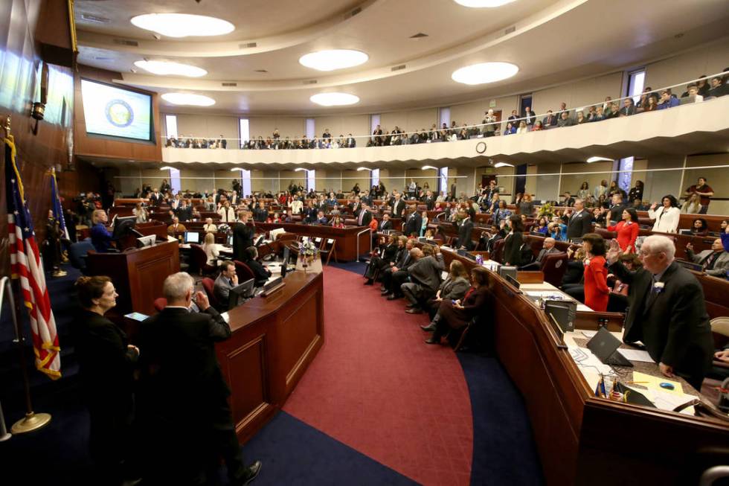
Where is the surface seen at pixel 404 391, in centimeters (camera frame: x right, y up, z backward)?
(45, -168, -406)

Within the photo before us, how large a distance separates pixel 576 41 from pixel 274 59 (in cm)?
1058

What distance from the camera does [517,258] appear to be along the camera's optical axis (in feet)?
21.4

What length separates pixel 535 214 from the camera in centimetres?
1205

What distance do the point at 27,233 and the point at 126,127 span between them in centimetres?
1446

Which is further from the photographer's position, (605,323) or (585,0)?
(585,0)

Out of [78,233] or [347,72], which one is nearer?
[78,233]

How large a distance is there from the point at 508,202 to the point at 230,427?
1681cm

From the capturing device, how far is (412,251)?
6.99 metres

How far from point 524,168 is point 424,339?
14293mm

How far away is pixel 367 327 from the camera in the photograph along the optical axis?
19.4 feet

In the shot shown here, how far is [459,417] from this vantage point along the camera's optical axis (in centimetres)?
358

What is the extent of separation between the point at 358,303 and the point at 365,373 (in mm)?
2719

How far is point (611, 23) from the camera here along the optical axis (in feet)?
31.2

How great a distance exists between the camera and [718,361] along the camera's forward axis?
2869 millimetres

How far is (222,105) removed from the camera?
69.8 ft

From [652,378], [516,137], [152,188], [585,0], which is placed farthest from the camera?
[152,188]

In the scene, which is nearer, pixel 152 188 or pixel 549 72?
pixel 549 72

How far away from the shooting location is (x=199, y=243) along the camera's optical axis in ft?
32.4

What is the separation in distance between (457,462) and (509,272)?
8.76 feet

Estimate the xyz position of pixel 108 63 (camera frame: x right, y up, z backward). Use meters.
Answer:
(-10.63, 7.46, -14.88)

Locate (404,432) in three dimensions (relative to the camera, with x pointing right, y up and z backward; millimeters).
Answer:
(372, -1771, -3340)

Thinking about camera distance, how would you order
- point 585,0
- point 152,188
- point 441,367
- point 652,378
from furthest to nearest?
1. point 152,188
2. point 585,0
3. point 441,367
4. point 652,378
